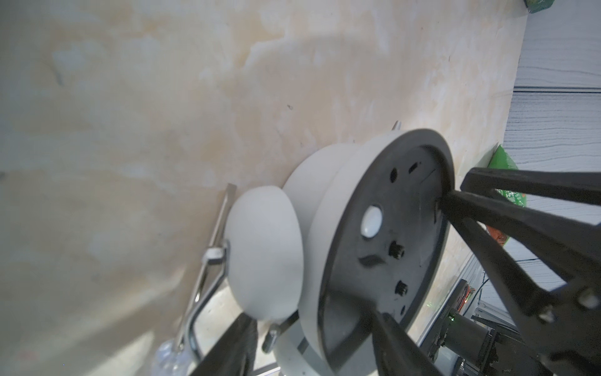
Estimate the distance from the camera to the spot at pixel (x=472, y=359). (in m) 0.342
Please tell me the depth of the spot at pixel (x=254, y=305) as seen from the camera. (in m) 0.069
Looking at this photo, what's the depth of the spot at pixel (x=548, y=13) in m? 0.325
I need to know if the spot at pixel (x=105, y=183) is closer than 0.041 m to the camera. Write 1 for yes and 0 for no. 0
camera to the spot at pixel (x=66, y=227) longer than camera to the spot at pixel (x=463, y=33)? Write 1 for yes and 0 for no. 0
does the camera sit more than 0.05 m from the spot at pixel (x=506, y=305)
Write 1 for yes and 0 for no. 1
What's the as-the-crow-flies distance from the spot at pixel (x=463, y=33) to the spot at pixel (x=548, y=13) in m? 0.284
